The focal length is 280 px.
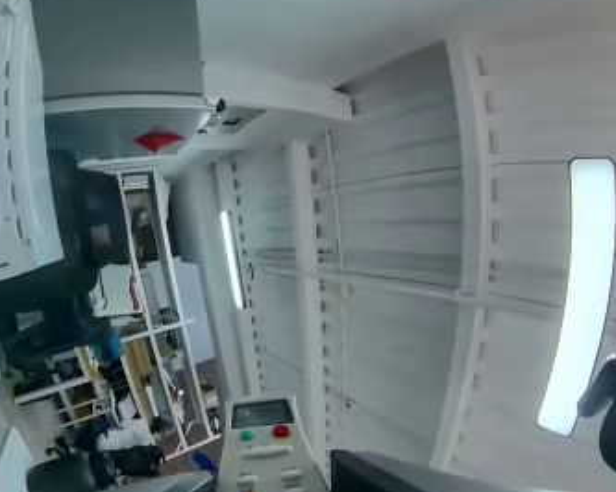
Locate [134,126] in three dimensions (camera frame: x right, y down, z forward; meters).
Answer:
(-0.569, -0.439, 0.858)

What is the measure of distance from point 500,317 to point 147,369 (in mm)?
3687

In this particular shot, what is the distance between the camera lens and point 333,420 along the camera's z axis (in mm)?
2789

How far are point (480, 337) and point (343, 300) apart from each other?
48.94 inches

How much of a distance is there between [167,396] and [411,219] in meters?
3.550

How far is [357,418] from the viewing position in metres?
2.500

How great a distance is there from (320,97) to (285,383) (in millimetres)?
3277

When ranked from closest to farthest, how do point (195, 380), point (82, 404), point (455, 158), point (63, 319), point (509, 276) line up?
point (63, 319) < point (509, 276) < point (455, 158) < point (82, 404) < point (195, 380)

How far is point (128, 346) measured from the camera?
2.773 metres

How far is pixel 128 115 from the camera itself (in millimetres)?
778

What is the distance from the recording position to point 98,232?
86.0cm

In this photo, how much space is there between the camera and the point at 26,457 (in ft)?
1.136

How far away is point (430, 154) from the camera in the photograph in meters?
1.809

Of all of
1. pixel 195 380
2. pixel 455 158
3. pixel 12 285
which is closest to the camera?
pixel 12 285

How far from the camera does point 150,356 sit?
300.4 centimetres

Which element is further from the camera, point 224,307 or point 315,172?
point 224,307

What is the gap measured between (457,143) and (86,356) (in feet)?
10.158

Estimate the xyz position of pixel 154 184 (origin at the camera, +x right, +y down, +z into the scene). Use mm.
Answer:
(-1747, -797, 3047)

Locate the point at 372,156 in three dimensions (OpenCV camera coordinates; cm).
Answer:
(48.1, -67.6, 214.1)

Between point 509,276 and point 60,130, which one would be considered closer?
point 60,130

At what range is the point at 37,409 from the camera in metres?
1.661

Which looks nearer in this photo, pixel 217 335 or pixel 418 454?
pixel 418 454

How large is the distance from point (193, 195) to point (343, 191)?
230.2 centimetres
